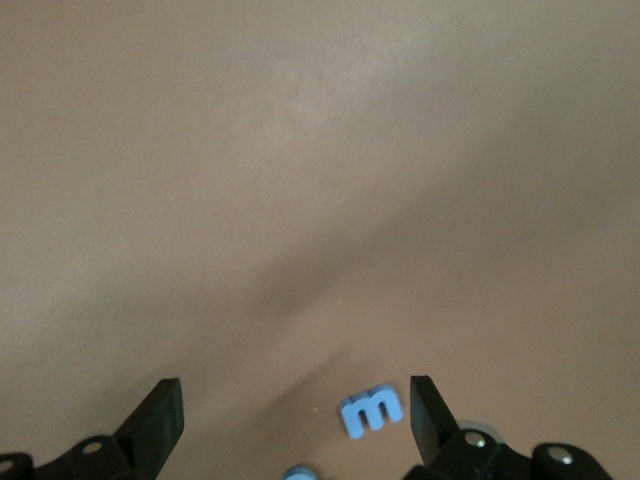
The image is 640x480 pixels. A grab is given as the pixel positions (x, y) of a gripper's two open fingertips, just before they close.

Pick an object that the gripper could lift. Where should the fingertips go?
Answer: [[359, 377], [380, 439]]

